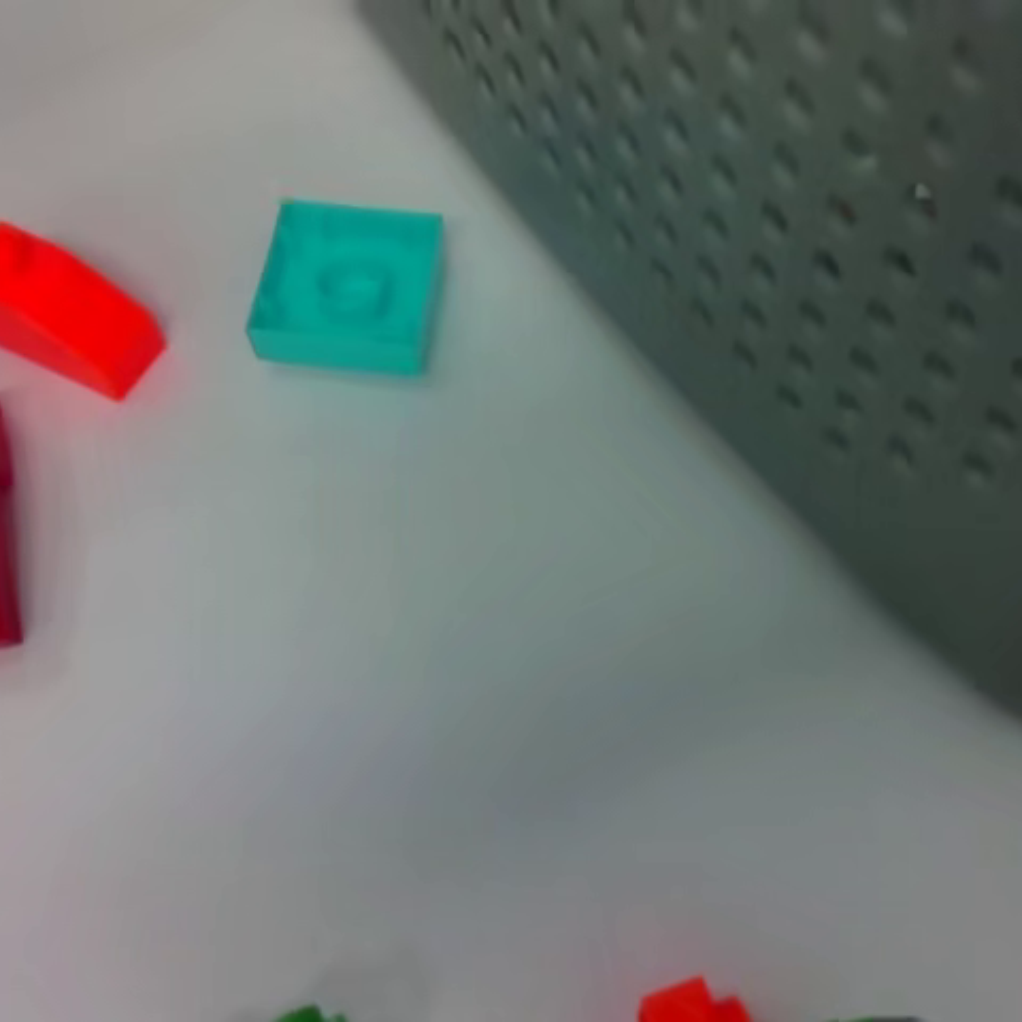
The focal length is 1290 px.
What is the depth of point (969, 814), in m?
0.204
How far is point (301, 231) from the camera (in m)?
0.248
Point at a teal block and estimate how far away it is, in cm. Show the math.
Position in the image: (348, 288)
Edge pixels: (339, 368), (355, 207)
Size in pixels = √((355 - 339)² + (368 - 207)²) = 162 px
True size ≈ 3.2 cm
Depth = focal length · true size / size in pixels = 1290 · 3.2 / 162 = 25.5 cm
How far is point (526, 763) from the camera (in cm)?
20.8
